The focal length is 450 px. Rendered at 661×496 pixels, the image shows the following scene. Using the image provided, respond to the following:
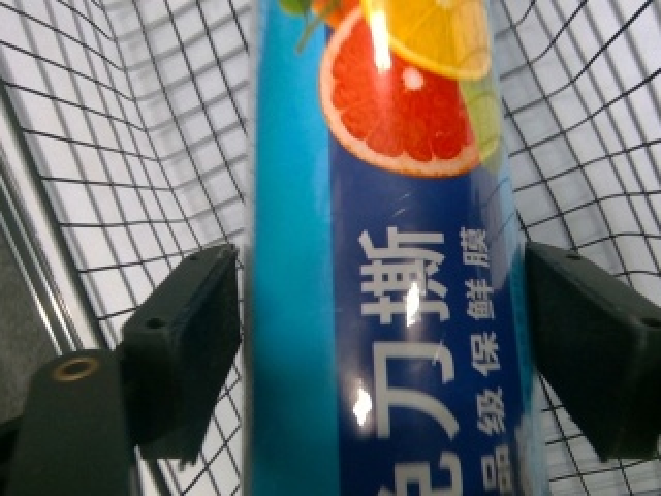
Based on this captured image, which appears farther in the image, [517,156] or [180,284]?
[517,156]

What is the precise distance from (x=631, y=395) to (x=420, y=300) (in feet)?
0.116

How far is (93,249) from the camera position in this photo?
19.8 cm

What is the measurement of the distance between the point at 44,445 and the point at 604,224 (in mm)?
162

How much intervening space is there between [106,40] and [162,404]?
0.568 feet

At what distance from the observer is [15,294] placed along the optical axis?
0.991 metres

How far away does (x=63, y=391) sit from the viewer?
5.9 centimetres

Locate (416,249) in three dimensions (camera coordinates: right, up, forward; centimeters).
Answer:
(1.2, 0.0, 6.5)

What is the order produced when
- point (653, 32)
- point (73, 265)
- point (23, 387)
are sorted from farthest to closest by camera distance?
point (23, 387) → point (653, 32) → point (73, 265)

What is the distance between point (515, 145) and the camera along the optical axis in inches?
6.03

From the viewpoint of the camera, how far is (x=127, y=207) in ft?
0.620

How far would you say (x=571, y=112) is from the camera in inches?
5.83

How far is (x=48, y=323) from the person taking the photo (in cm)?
97.9

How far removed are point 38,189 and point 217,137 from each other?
76 millimetres

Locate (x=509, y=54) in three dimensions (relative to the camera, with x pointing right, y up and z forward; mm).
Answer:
(61, 65, 151)

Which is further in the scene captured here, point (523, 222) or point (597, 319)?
point (523, 222)

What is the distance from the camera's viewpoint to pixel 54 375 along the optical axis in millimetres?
62
